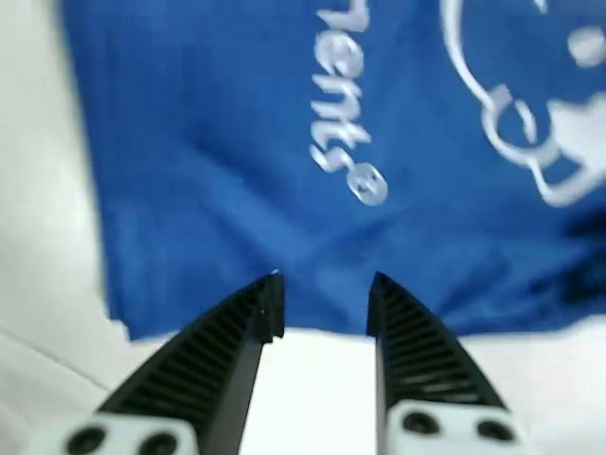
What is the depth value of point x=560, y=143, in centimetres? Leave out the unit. 15.3
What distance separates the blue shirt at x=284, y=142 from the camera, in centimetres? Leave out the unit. 15.4
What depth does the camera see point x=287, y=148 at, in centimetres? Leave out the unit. 15.5
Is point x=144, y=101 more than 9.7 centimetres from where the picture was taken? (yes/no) Yes
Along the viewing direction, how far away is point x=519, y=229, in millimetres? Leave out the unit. 164
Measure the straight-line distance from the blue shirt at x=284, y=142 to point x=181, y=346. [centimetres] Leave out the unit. 8.4
